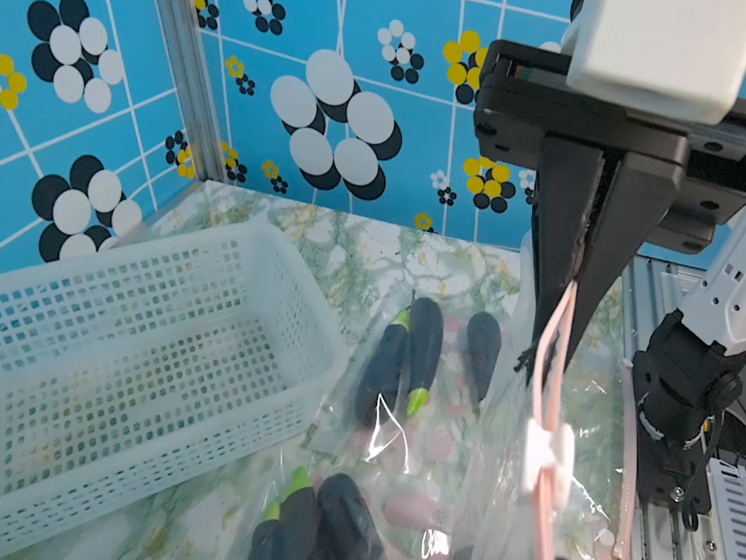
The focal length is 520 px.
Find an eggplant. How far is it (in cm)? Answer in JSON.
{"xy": [424, 311], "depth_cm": 64.9}
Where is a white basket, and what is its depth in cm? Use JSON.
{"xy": [73, 382], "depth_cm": 56.2}
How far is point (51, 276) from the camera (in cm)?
53.4
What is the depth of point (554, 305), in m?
0.165
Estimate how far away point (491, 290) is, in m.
0.749
